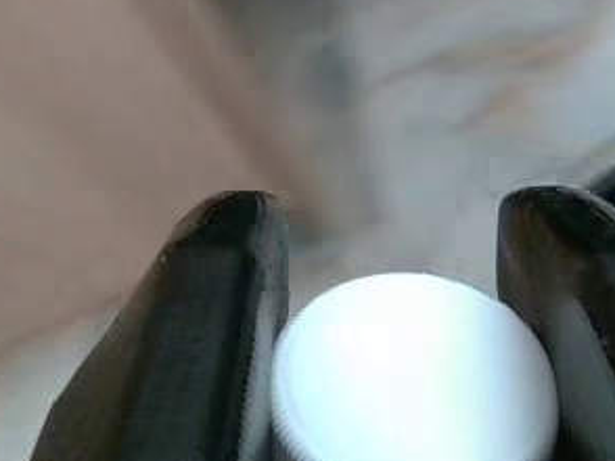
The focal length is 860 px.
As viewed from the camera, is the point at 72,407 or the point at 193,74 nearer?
the point at 72,407

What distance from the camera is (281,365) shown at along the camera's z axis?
8.0 cm

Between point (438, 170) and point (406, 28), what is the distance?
157mm

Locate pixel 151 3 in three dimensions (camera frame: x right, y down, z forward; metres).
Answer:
(-0.080, -0.118, 0.433)

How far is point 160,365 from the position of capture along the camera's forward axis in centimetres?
6.4

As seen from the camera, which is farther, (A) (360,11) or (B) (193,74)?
(A) (360,11)

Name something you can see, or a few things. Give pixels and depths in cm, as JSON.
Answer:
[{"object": "white cap", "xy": [411, 422], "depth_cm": 7.5}]

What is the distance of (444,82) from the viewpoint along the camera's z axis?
0.823 metres

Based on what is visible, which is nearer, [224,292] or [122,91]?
[224,292]

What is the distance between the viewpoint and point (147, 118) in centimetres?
51.4

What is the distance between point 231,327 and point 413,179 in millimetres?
744

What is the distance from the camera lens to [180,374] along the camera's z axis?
0.064 metres

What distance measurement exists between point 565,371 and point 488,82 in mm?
771

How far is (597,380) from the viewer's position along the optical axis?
0.224 ft

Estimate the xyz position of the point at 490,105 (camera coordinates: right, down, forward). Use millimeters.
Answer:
(176, -121, 808)

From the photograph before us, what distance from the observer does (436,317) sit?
3.34 inches

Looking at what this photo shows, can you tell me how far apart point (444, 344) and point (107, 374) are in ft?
0.106

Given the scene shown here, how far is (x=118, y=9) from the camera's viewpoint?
0.427m
